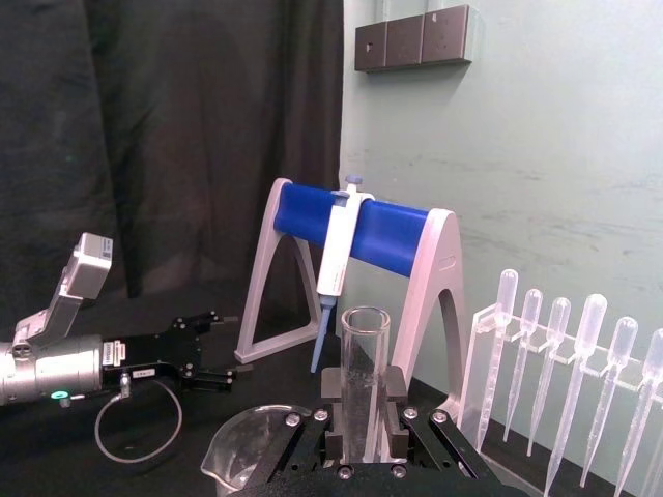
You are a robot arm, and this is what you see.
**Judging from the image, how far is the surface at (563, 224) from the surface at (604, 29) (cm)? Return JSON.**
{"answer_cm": 29.6}

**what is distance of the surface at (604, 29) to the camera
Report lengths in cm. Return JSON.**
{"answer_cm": 59.8}

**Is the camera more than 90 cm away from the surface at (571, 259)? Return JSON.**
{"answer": false}

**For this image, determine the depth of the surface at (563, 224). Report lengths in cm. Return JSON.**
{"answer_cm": 68.2}

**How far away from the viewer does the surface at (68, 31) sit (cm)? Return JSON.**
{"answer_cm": 63.8}

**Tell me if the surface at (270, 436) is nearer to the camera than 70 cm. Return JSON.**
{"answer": true}

